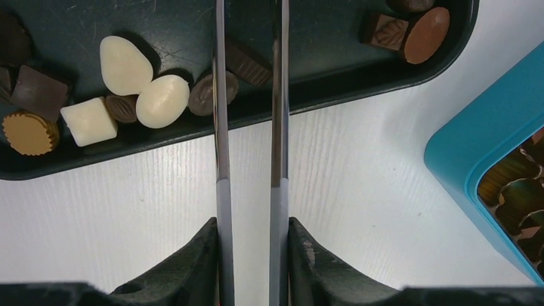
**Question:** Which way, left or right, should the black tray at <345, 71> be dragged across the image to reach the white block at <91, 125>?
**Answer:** left

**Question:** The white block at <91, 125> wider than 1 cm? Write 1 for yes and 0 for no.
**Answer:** 1

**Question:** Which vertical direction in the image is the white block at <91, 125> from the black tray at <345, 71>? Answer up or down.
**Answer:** down

